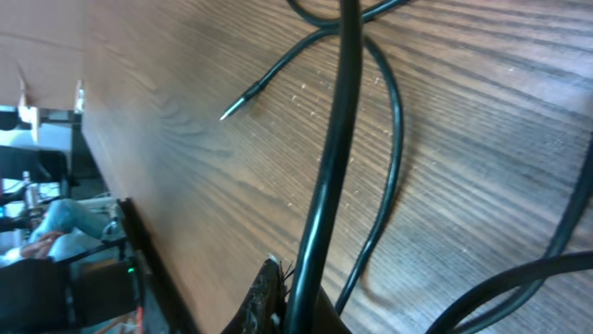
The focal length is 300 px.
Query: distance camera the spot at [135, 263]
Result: about 37.3 centimeters
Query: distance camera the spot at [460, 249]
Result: about 13.2 centimeters
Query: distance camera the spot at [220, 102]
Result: about 26.7 centimeters
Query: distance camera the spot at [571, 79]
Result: about 10.3 centimeters
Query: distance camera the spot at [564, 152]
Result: about 10.5 centimeters
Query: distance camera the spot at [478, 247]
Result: about 12.7 centimeters
